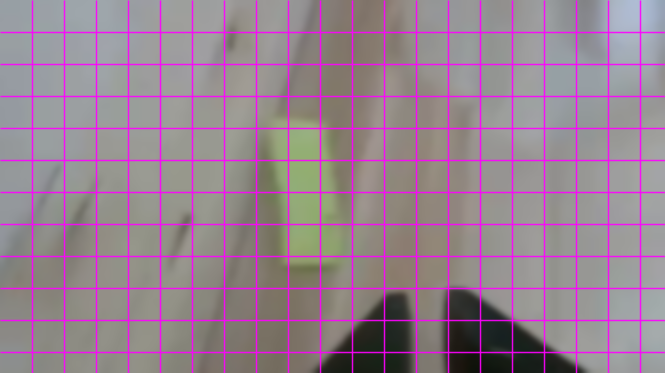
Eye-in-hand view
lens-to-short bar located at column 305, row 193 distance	19.0 centimeters
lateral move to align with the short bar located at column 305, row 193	Left 3.4 centimeters
